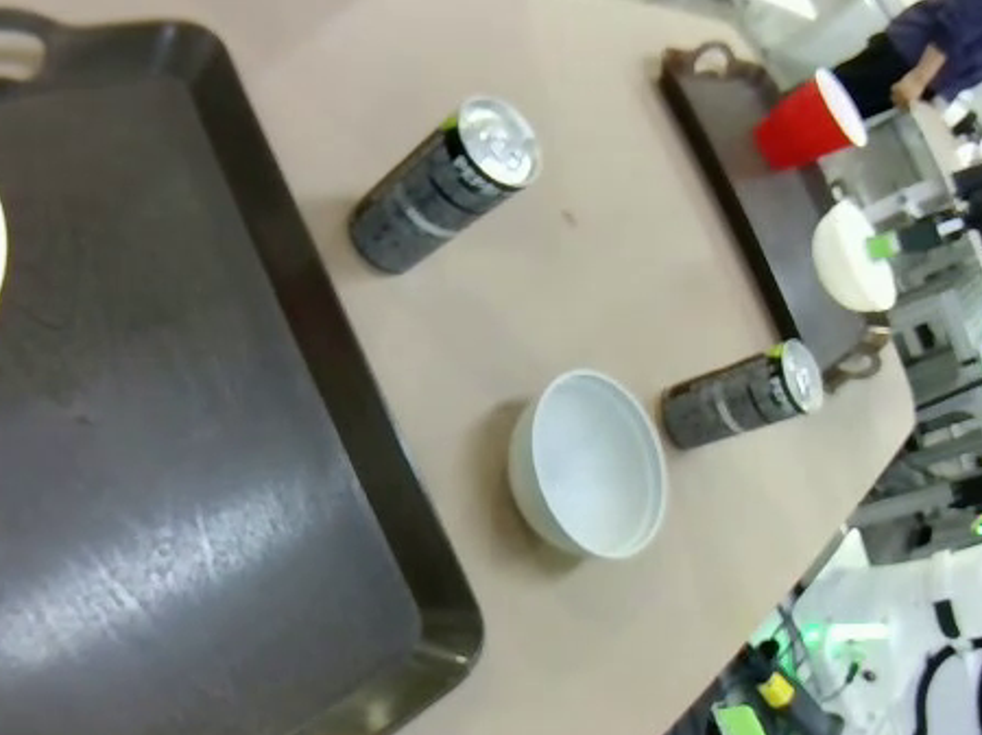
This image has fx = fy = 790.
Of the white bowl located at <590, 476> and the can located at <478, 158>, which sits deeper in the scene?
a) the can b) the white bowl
b

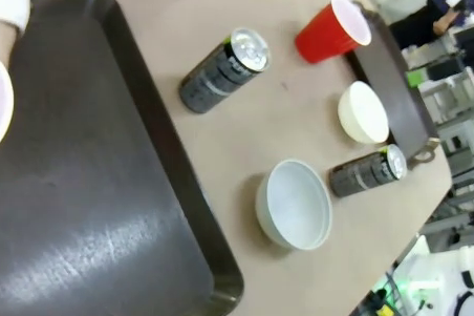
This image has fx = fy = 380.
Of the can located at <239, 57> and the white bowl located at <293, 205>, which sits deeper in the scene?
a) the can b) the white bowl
b

